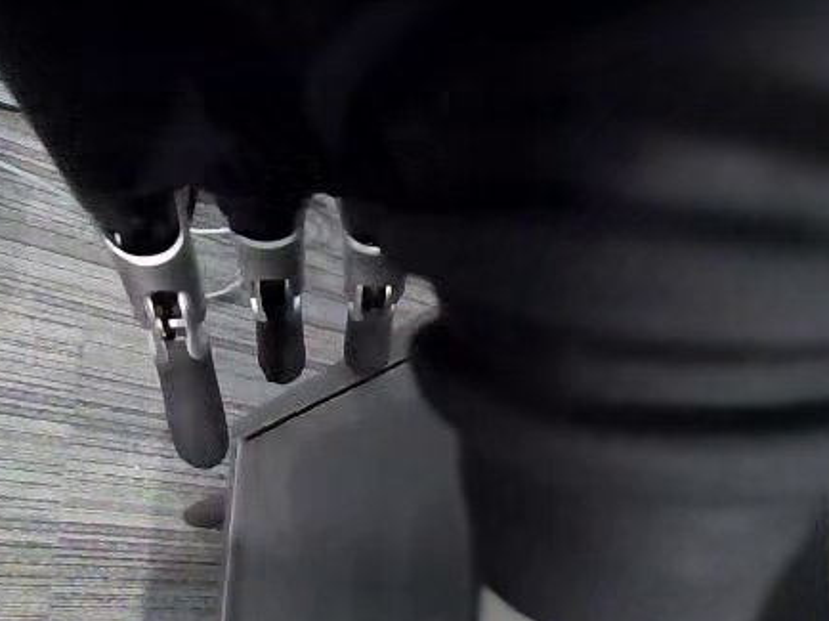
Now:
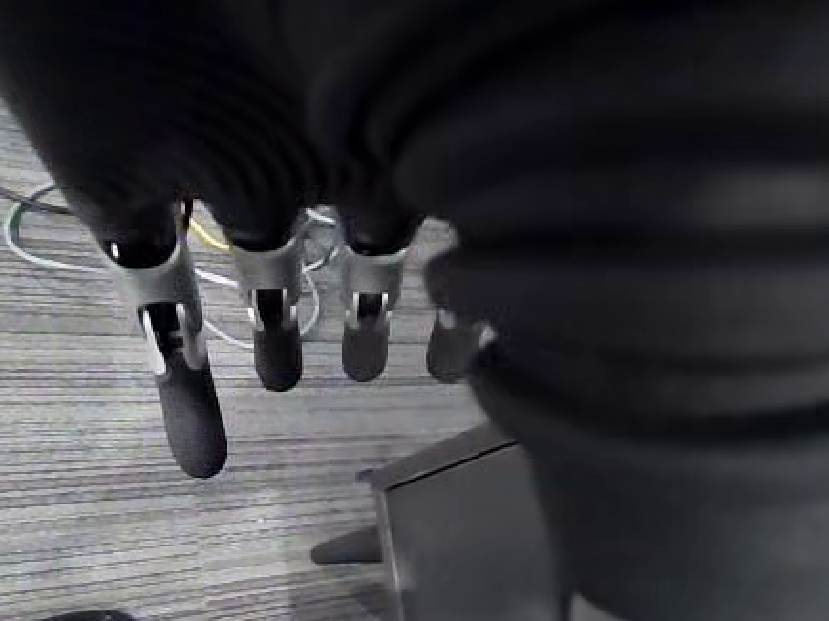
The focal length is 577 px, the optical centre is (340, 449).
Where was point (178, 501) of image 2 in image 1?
[50, 427]
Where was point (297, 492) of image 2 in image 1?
hidden
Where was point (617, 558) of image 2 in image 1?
on the gripper
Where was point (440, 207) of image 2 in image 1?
on the gripper
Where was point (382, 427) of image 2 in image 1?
hidden
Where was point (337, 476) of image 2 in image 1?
hidden
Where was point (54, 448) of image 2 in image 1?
out of view
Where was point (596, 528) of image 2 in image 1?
on the gripper
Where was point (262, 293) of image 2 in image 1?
on the gripper
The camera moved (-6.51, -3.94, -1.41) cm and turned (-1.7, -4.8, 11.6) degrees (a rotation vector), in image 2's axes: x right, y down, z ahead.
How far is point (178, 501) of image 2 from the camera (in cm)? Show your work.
In image 1: (50, 427)
Lens distortion: small
Without the rotation = (50, 427) rotated by (1.7, 4.8, -11.6) degrees = (108, 463)
Shift in x = 108 - 178 = -70 px
Pixels from centre = 108 - 340 = -232 px
Depth = (focal length · move right - pixels from centre · move ahead) / shift = (577 · (-6.51) - (-232) · (-1.41)) / (-70) = (-3756.27 - 327.12) / (-70) = -4083.39 / (-70) = 58.3 cm
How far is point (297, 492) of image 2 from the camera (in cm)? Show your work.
In image 1: hidden, so can't triangulate
Estimated depth ≈ 63.3 cm
